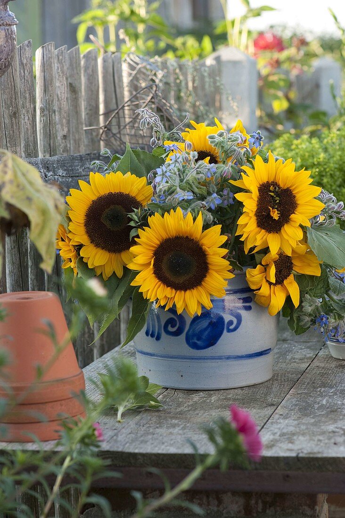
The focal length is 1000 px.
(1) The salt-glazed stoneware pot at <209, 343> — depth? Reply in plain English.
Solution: Looking through the camera, the salt-glazed stoneware pot at <209, 343> is about 1.57m away.
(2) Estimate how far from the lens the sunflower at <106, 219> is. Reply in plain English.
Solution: The camera sees the sunflower at <106, 219> at a depth of 1.57m.
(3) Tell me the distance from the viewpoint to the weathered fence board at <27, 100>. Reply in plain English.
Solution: From the viewpoint of this photo, the weathered fence board at <27, 100> is 2.04m away.
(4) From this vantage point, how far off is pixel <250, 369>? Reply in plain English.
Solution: From the look of it, pixel <250, 369> is 1.61m from the camera.
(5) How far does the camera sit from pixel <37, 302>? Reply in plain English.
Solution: The camera's distance to pixel <37, 302> comes out to 1.40m.
